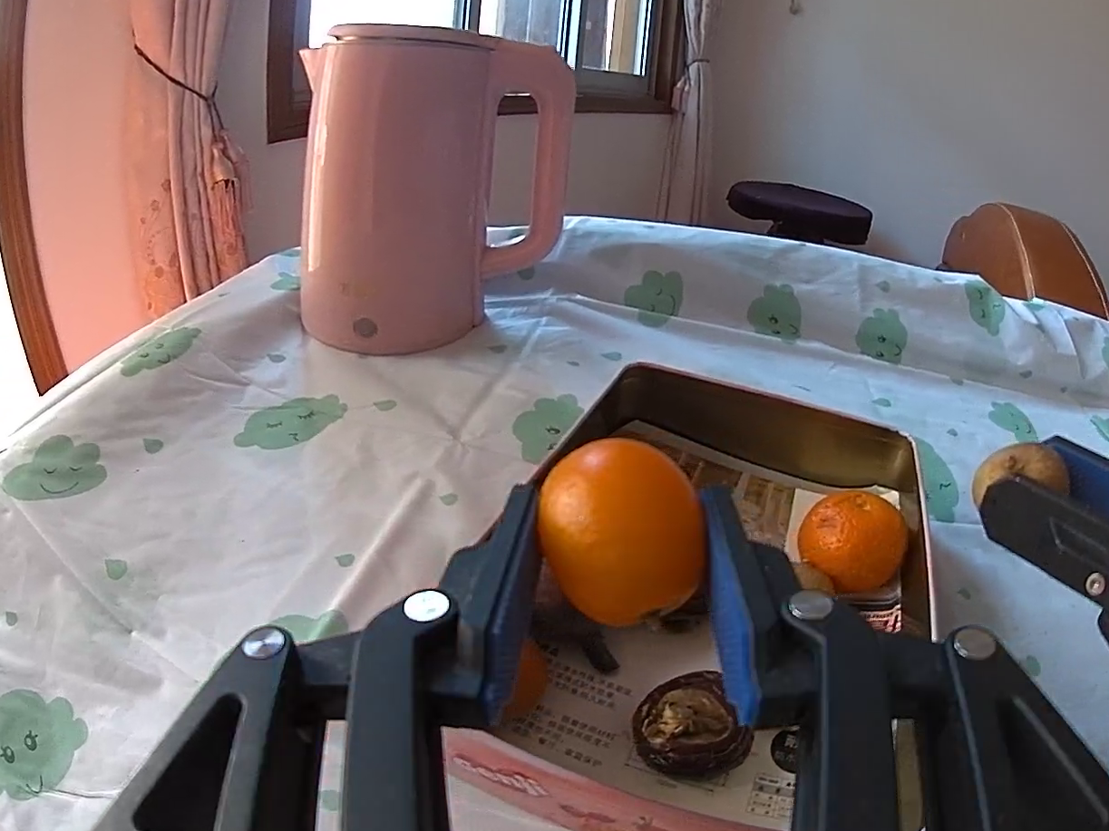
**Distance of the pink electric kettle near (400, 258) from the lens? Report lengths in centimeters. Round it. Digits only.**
33

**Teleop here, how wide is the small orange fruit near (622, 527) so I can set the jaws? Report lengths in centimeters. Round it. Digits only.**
3

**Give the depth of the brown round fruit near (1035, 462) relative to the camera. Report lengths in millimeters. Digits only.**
112

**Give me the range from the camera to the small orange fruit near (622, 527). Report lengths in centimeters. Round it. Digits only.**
10

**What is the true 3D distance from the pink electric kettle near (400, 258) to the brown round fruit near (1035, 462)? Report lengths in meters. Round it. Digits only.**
0.34

